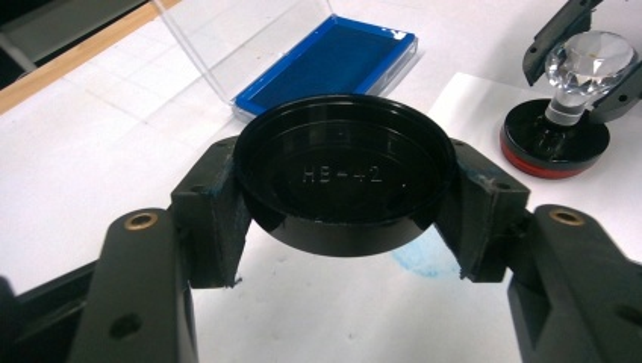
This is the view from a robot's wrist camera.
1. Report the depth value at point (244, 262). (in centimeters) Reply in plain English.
Point (244, 262) sits 18.7 cm from the camera.
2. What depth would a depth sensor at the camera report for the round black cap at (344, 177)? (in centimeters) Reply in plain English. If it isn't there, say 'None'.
From the viewpoint of this photo, the round black cap at (344, 177) is 8.6 cm away.
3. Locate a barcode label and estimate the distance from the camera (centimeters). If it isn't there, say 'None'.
None
